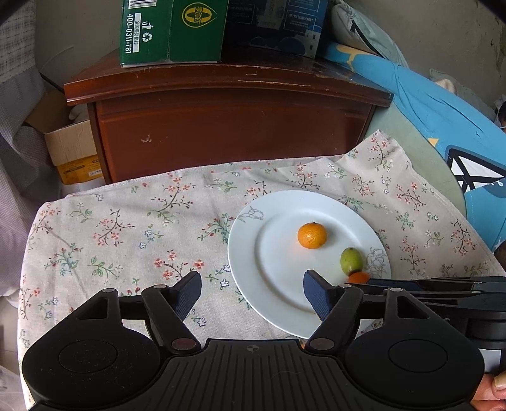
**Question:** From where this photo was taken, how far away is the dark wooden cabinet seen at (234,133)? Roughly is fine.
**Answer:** ~0.31 meters

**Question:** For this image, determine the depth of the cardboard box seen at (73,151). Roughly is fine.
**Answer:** ~0.33 meters

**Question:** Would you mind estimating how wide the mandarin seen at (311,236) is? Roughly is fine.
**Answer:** ~0.04 meters

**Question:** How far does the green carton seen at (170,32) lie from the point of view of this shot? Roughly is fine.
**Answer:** ~0.18 meters

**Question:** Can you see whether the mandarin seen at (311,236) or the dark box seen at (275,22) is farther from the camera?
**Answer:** the dark box

